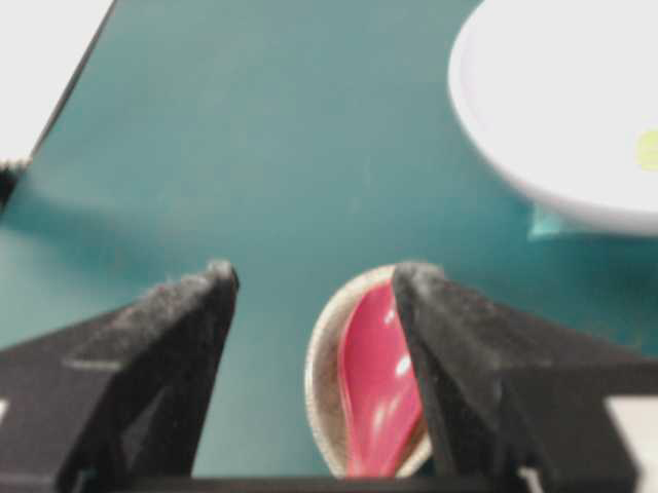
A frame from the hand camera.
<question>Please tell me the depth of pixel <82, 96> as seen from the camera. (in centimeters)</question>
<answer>47.3</answer>
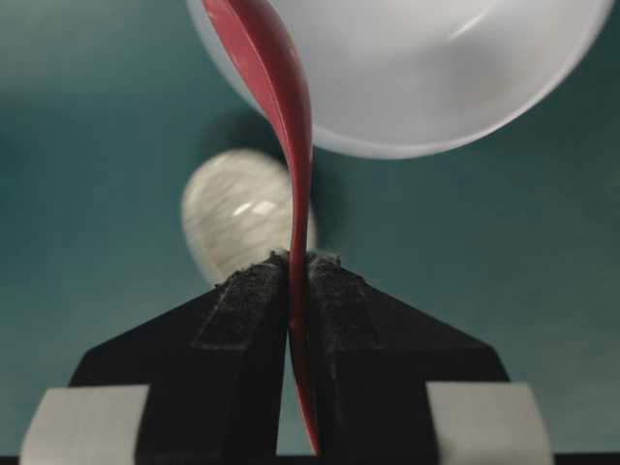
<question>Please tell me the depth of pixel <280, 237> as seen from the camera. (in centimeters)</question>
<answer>30.6</answer>
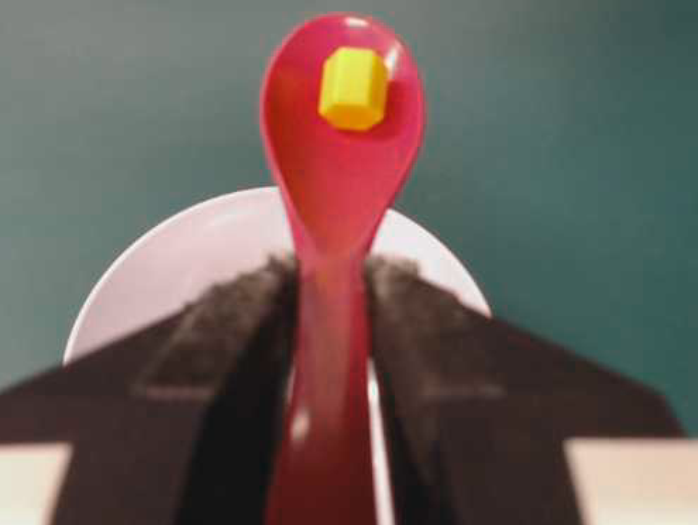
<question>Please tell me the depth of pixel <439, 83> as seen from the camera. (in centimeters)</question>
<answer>47.3</answer>
